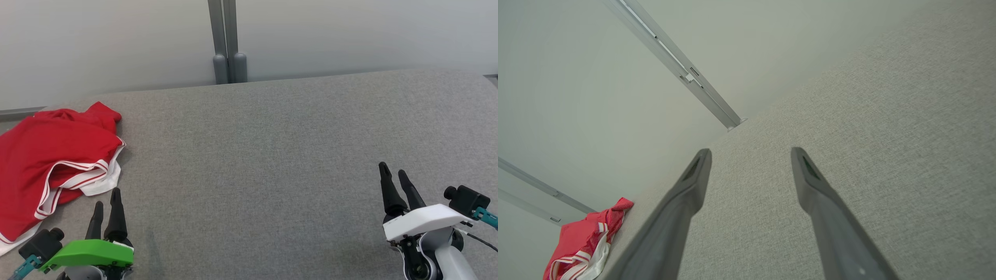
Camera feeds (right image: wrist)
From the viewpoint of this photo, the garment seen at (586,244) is 40 centimetres away.
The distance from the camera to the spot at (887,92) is 24 centimetres.
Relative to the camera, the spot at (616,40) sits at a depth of 62 centimetres.
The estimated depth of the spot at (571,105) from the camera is 74 centimetres.
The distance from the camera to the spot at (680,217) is 7 centimetres.
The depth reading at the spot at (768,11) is 58 centimetres.
